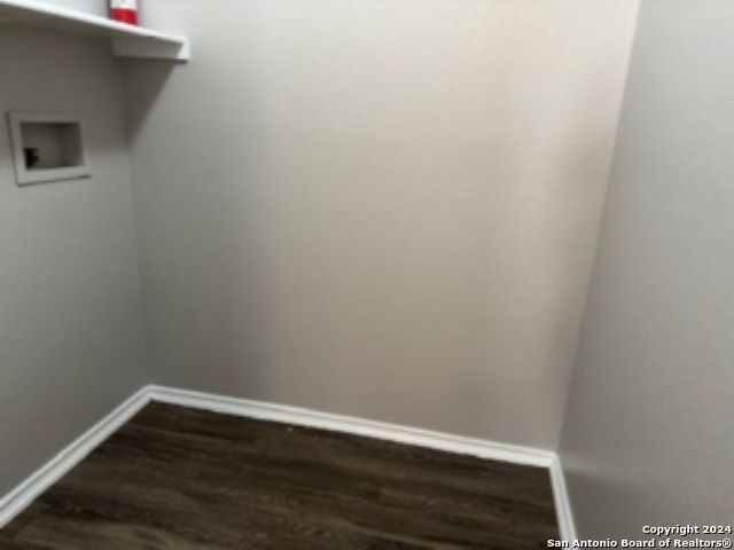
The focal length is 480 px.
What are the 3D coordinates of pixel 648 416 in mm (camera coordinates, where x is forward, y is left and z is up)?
(1000, -591, -297)

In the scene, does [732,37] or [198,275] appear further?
[198,275]

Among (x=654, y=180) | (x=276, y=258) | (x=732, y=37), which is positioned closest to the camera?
(x=732, y=37)

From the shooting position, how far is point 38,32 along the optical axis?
1501 mm

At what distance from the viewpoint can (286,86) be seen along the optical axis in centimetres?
173

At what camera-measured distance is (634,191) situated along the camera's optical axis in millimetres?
1271

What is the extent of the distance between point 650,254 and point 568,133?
0.62 meters

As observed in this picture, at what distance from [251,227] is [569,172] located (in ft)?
3.90

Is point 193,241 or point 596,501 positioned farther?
point 193,241

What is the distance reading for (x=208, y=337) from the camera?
2098 millimetres

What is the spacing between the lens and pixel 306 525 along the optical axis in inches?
62.3

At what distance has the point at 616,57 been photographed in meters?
1.47

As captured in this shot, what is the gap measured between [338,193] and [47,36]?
106 cm

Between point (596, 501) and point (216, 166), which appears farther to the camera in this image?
point (216, 166)

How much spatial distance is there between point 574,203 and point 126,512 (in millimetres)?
1830

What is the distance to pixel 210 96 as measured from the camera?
1808mm

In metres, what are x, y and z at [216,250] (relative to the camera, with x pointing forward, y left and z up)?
(1.97, 0.62, 0.10)

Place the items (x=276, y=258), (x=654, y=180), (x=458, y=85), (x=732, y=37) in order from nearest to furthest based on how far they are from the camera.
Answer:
(x=732, y=37), (x=654, y=180), (x=458, y=85), (x=276, y=258)

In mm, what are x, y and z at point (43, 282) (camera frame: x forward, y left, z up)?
(1609, 1095, -25)

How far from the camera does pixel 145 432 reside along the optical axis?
2012mm

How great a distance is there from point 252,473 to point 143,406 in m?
0.72

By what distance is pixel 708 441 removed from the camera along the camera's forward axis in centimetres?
76

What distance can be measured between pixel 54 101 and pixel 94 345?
91 centimetres
